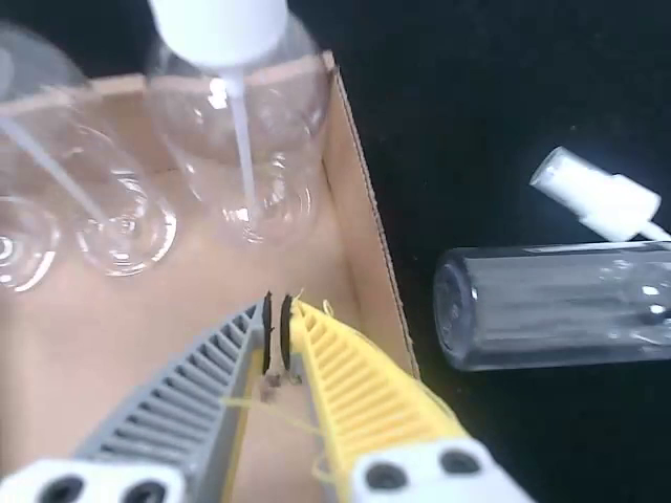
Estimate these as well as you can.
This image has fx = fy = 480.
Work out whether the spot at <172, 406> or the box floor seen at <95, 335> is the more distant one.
box floor seen at <95, 335>

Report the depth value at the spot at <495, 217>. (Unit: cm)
20.0

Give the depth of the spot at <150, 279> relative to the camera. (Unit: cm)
18.8

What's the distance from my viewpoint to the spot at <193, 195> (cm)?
19.8

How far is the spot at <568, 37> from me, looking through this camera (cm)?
22.8

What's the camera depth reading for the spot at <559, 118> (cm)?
21.5

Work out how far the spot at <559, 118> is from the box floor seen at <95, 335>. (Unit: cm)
21.5

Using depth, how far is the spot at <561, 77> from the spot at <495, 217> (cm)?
7.9

